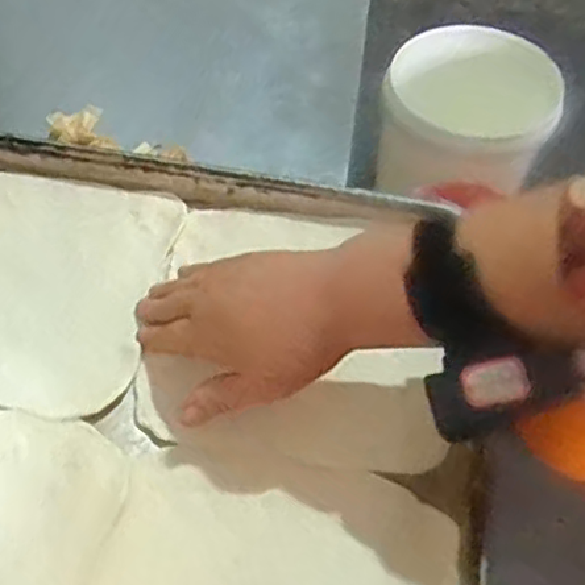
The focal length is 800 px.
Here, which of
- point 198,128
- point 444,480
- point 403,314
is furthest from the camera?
point 198,128

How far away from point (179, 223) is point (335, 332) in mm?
186

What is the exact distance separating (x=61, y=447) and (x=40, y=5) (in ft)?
1.973

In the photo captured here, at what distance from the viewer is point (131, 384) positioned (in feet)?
1.614

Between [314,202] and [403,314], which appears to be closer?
[403,314]

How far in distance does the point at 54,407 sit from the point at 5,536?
0.078 meters

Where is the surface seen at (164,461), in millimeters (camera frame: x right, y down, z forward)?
(-74, 97, 460)

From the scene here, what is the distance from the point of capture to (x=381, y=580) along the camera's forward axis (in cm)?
43.4

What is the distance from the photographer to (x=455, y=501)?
465 millimetres

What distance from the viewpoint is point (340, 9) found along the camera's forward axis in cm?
85.7

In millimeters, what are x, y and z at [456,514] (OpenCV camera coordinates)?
(88, 121, 461)

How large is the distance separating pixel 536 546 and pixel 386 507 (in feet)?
3.119

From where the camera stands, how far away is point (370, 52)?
92.64 inches

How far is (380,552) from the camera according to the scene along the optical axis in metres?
0.442

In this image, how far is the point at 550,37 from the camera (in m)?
2.200

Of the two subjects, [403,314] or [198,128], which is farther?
[198,128]

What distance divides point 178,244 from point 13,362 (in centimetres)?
13.8

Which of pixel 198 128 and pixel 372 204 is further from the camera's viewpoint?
pixel 198 128

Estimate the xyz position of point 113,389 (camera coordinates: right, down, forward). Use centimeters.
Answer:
(-11.0, 5.9, 48.9)

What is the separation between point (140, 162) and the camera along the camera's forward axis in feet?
1.877

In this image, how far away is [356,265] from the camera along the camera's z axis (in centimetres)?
41.5

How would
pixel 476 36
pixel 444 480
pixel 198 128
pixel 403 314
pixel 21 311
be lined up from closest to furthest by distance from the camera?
1. pixel 403 314
2. pixel 444 480
3. pixel 21 311
4. pixel 198 128
5. pixel 476 36

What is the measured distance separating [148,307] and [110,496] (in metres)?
0.122
